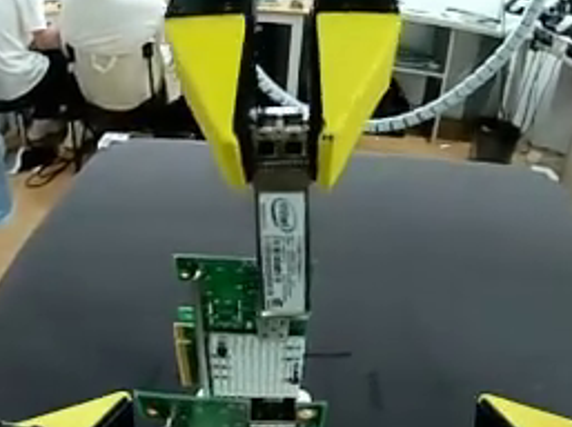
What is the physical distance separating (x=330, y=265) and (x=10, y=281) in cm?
31.7

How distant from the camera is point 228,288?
0.22m

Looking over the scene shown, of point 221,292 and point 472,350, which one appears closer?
point 221,292

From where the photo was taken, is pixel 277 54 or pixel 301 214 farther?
pixel 277 54

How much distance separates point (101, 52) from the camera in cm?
178.1

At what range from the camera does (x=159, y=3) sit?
1793mm

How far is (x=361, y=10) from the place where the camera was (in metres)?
0.14

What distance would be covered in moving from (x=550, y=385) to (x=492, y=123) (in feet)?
7.58

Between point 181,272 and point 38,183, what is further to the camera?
point 38,183

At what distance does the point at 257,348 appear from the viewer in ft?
0.77

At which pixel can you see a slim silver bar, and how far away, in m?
[281, 232], 0.136 m

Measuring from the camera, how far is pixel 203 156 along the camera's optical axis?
2.067 ft

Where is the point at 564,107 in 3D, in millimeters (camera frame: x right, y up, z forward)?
(1540, 604, 2235)

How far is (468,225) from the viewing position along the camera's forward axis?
52.0cm

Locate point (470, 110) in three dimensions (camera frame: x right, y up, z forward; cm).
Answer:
(116.0, 66.2, 275.2)

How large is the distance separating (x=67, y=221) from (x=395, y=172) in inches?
16.48

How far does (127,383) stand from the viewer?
318 millimetres

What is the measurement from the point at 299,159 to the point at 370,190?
46.0cm
